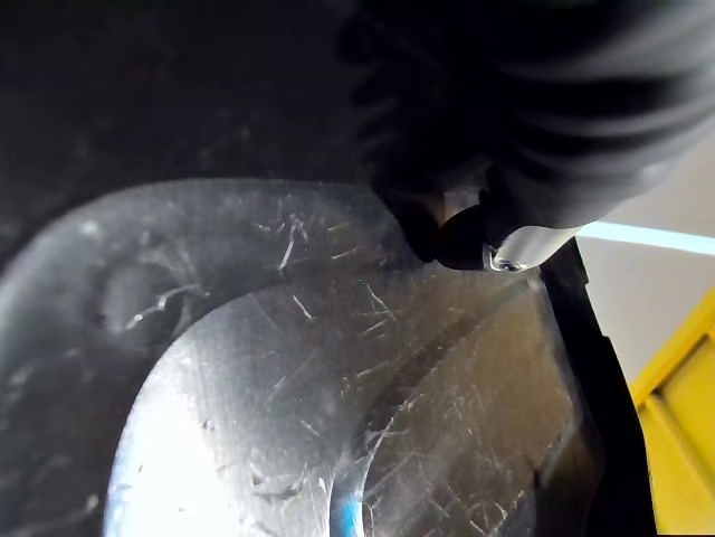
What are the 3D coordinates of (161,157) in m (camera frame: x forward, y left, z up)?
(0.075, 0.045, 0.027)

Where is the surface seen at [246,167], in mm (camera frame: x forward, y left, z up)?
(84, 29, 28)

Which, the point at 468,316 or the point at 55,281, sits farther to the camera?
the point at 468,316

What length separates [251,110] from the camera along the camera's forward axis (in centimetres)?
7.3

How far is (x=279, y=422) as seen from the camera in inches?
3.13

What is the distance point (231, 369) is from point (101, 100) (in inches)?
2.35

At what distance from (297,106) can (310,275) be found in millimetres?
41

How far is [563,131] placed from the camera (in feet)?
0.17

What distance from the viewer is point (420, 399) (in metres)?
0.10

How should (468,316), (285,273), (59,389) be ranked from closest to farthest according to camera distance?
(59,389) < (285,273) < (468,316)

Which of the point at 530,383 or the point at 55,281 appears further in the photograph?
the point at 530,383

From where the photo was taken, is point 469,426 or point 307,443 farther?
point 469,426

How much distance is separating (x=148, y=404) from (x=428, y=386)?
72mm

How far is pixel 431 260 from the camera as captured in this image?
0.11 meters

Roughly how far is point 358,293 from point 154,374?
52mm

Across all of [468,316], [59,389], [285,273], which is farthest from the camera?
[468,316]

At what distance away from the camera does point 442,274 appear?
110mm

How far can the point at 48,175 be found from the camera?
0.07 meters

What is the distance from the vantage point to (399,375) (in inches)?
3.87

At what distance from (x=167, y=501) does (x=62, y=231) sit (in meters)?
0.06

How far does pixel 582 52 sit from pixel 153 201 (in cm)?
8.6

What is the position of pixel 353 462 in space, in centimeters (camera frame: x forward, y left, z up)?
(8.5, 0.3, -4.6)

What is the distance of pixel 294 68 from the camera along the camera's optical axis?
68 mm
